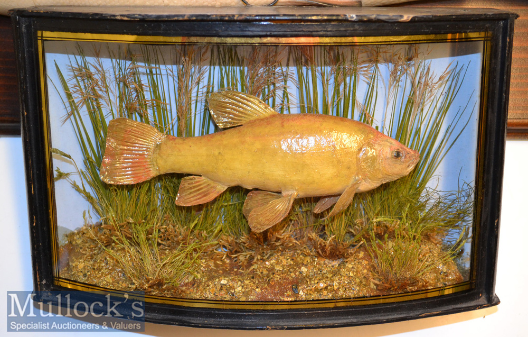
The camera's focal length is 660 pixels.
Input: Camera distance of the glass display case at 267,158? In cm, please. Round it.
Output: Approximately 92 centimetres.
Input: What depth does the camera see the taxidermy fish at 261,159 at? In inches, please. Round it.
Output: Approximately 36 inches.
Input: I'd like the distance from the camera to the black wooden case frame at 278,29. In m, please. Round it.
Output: Approximately 0.87 metres.
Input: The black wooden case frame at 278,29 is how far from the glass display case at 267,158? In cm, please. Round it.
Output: Approximately 18 centimetres.
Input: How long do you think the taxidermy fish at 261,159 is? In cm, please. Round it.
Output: Approximately 44 centimetres.
